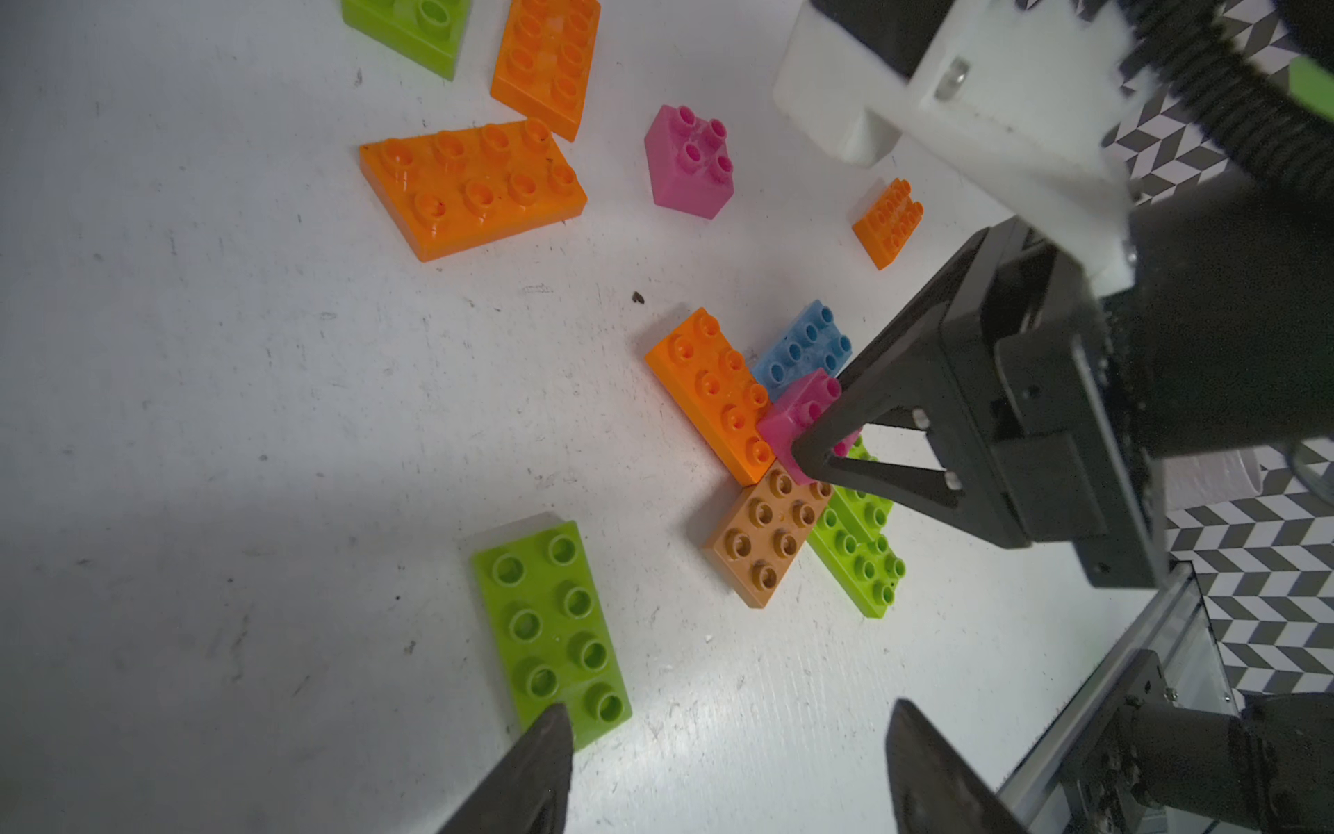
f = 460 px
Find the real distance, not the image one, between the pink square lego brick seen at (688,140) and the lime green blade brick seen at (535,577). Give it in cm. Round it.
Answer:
18 cm
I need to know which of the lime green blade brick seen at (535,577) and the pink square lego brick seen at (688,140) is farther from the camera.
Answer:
The pink square lego brick
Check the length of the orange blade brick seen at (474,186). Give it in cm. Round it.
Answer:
6 cm
